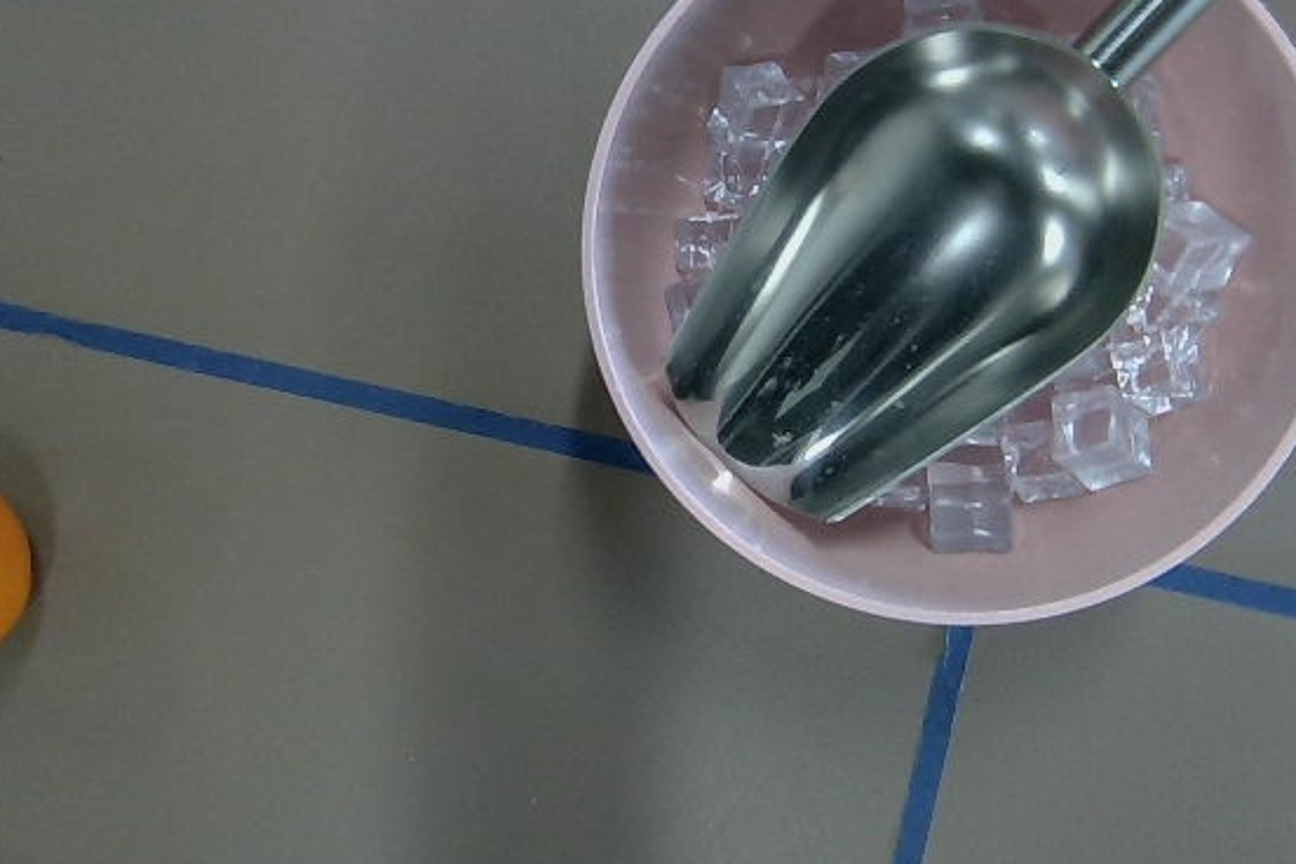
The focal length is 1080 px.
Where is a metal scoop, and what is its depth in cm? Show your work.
Pixel: (952, 233)
Edges: (962, 28), (1145, 273)
Span in the image = √((1145 - 962)² + (273 - 28)²) = 306 px
Real span ≈ 7.9 cm
Depth = focal length · real span / span in the image = 1080 · 7.9 / 306 = 27.9 cm
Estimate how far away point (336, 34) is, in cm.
40.1
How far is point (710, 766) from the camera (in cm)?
38.7
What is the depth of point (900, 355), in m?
0.30
